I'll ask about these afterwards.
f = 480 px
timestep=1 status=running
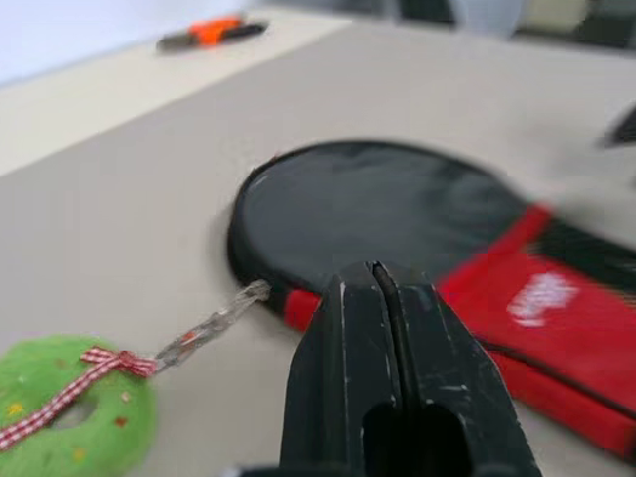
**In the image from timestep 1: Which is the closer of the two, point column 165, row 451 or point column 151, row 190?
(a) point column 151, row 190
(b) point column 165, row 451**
(b) point column 165, row 451

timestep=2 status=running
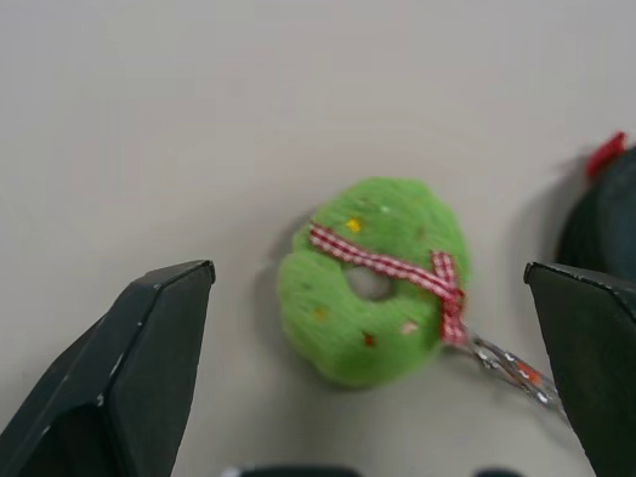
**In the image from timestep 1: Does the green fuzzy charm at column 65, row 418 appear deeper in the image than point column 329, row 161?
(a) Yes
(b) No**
(b) No

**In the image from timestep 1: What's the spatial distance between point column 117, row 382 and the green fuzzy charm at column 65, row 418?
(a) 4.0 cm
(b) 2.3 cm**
(b) 2.3 cm

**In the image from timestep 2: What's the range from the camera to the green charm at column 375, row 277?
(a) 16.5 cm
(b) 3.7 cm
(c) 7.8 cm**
(a) 16.5 cm

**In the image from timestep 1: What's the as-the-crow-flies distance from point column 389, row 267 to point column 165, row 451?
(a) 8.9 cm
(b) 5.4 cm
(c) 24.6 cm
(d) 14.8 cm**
(d) 14.8 cm

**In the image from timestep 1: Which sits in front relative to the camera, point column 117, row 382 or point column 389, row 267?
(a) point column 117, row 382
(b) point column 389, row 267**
(b) point column 389, row 267

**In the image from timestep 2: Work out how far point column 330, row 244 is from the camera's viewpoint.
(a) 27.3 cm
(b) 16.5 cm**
(b) 16.5 cm

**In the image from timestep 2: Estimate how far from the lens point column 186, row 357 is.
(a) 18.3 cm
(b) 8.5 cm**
(b) 8.5 cm

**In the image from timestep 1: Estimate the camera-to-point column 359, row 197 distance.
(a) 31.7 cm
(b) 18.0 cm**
(a) 31.7 cm

